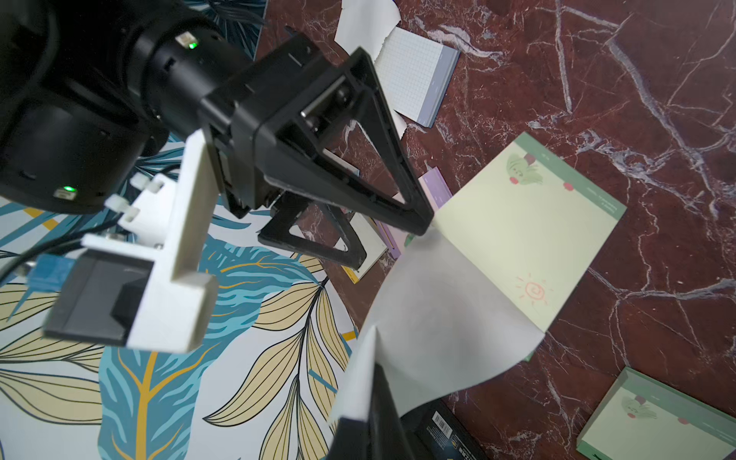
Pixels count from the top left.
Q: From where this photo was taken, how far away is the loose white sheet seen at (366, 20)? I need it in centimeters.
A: 37.9 centimeters
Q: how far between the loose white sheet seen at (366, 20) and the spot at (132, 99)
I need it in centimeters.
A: 35.3 centimeters
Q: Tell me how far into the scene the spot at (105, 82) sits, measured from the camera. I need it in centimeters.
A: 13.5 centimeters
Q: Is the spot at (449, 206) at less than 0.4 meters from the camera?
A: yes
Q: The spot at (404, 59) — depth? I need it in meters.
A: 0.358 meters
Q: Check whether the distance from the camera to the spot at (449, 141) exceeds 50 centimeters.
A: no
